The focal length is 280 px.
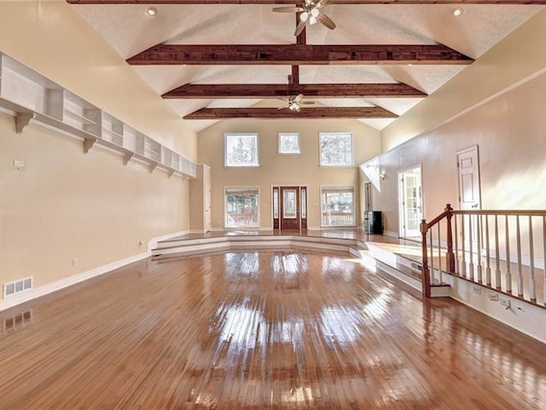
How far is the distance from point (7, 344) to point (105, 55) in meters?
4.87

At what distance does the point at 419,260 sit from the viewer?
14.9ft

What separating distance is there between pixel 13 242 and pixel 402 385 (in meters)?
4.40

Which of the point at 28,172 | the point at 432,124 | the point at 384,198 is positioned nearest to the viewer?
the point at 28,172

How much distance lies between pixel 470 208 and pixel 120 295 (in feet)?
20.3

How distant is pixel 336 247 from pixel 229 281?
14.3 feet

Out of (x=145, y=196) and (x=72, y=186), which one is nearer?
(x=72, y=186)

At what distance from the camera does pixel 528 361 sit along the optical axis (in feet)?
6.70

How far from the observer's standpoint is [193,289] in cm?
418

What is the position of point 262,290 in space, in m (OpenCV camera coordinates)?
(-0.14, 1.25, 4.09)

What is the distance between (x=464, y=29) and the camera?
4.92 metres

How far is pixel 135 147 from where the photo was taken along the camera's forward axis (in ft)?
20.5

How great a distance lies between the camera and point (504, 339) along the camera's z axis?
7.90 feet

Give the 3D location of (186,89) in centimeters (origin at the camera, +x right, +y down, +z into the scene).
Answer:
(-237, -316, 768)

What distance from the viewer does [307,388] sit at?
1.80 metres

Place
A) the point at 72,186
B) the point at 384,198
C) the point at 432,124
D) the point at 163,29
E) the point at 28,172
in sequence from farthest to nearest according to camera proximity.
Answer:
the point at 384,198 → the point at 432,124 → the point at 163,29 → the point at 72,186 → the point at 28,172

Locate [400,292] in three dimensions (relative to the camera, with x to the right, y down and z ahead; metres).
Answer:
(1.80, 1.23, 3.92)

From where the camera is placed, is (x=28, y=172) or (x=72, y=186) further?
(x=72, y=186)

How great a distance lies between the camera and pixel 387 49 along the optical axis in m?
5.80

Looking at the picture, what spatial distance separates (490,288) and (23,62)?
19.6ft

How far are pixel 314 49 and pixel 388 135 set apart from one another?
5.89 m

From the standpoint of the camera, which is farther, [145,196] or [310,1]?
[145,196]

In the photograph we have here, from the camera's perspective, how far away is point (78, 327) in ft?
9.29
